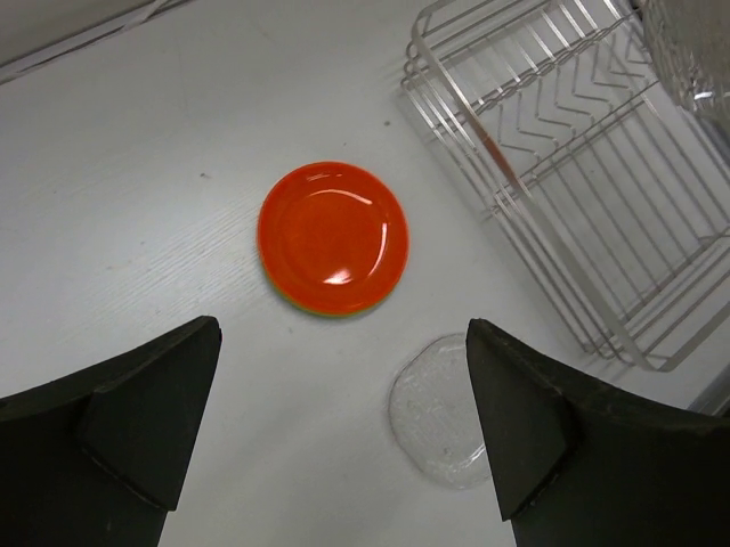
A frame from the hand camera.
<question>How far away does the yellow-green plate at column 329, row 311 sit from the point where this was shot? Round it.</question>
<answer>0.43 m.</answer>
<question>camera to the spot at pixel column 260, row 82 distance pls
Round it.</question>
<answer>0.47 m.</answer>
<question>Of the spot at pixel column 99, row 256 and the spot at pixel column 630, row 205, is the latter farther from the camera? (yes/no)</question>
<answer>Yes.</answer>
